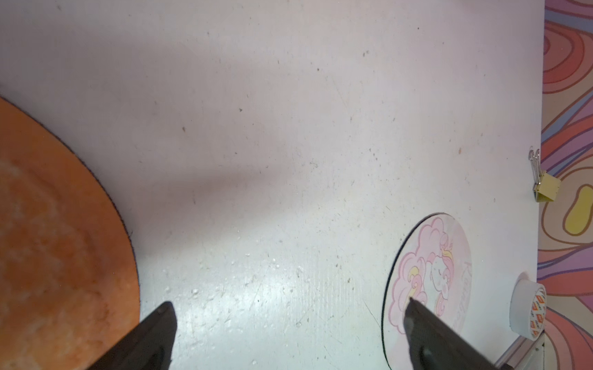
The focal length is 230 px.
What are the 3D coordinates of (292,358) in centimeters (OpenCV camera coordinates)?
(-0.3, 12.1, 17.3)

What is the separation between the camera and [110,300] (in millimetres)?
107

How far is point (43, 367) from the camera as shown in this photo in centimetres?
9.5

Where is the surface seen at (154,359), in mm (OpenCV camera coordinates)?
(-51, 59, 81)

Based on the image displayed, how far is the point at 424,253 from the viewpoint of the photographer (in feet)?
0.854

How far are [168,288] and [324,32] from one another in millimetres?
193

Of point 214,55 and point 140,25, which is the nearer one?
point 140,25

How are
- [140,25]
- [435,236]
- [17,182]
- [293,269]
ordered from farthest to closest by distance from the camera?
1. [435,236]
2. [293,269]
3. [140,25]
4. [17,182]

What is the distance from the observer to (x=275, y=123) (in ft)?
0.515

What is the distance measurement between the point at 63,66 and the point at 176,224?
84 mm

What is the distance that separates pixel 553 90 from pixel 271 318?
0.675 meters

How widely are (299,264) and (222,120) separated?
0.355 ft

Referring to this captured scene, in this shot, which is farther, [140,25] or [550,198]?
[550,198]

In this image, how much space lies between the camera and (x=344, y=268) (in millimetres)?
198

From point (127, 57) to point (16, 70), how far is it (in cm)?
4.1

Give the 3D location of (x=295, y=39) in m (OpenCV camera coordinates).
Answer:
(-0.001, -0.096, 0.163)

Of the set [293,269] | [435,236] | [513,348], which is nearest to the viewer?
[293,269]

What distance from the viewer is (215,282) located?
0.140 m

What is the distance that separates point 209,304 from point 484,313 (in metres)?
0.406

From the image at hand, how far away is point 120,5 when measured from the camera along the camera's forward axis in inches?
4.29

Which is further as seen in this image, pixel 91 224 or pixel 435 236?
pixel 435 236

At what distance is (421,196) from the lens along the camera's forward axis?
255 millimetres

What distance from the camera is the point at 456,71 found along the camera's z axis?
0.283 meters
